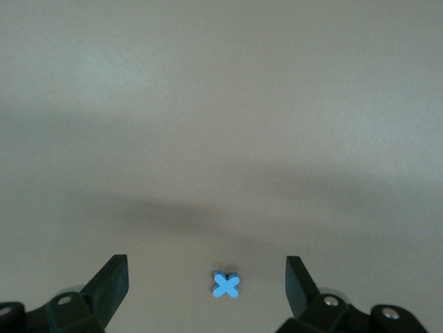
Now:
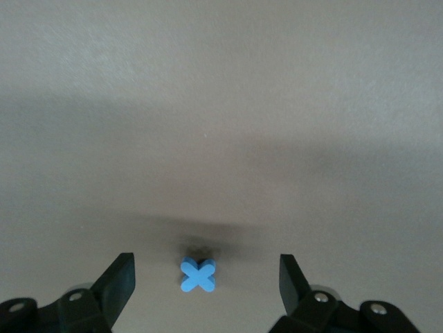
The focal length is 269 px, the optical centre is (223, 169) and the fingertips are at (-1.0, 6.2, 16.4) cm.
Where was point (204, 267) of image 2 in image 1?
[231, 279]
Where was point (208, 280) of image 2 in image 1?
[234, 289]
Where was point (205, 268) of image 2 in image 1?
[232, 279]
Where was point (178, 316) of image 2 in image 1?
[208, 316]
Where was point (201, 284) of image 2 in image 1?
[228, 291]
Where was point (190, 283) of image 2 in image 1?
[220, 290]
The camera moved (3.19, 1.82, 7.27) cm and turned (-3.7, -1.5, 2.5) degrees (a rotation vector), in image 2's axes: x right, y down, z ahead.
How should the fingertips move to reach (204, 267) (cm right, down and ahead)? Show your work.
Match in image 1: (231, 279)
Lens distortion: small
With the camera's turn undone = (231, 279) rotated by (3.7, 1.5, -2.5) degrees = (242, 259)
Parallax in x = 242 - 204 = 38 px
Pixels from centre = 242 - 223 = 19 px
Depth = (focal length * move right - pixels from centre * move ahead) / parallax = (269 * 3.19 - 19 * 7.27) / 38 = (858.11 - 138.13) / 38 = 719.98 / 38 = 18.9 cm
Right of the camera = (x - centre x) * depth / focal length = (204 - 223) * 18.9 / 269 = -1.3 cm
Down from the camera = (y - centre y) * depth / focal length = (267 - 169) * 18.9 / 269 = 6.9 cm
From the fingertips = (right, down, depth) - fingertips = (-1.3, 6.9, 18.9) - (-1.0, 6.2, 16.4) = (-0.3, 0.7, 2.5) cm
Between the fingers? no
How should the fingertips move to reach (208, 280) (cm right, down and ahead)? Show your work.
Match in image 1: (234, 289)
Lens distortion: small
With the camera's turn undone = (234, 289) rotated by (3.7, 1.5, -2.5) degrees = (245, 268)
Parallax in x = 245 - 208 = 37 px
Pixels from centre = 245 - 223 = 22 px
Depth = (focal length * move right - pixels from centre * move ahead) / parallax = (269 * 3.19 - 22 * 7.27) / 37 = (858.11 - 159.94) / 37 = 698.17 / 37 = 18.9 cm
Right of the camera = (x - centre x) * depth / focal length = (208 - 223) * 18.9 / 269 = -1.1 cm
Down from the camera = (y - centre y) * depth / focal length = (280 - 169) * 18.9 / 269 = 7.8 cm
From the fingertips = (right, down, depth) - fingertips = (-1.1, 7.8, 18.9) - (-1.0, 6.2, 16.4) = (-0.1, 1.6, 2.5) cm
Between the fingers? no
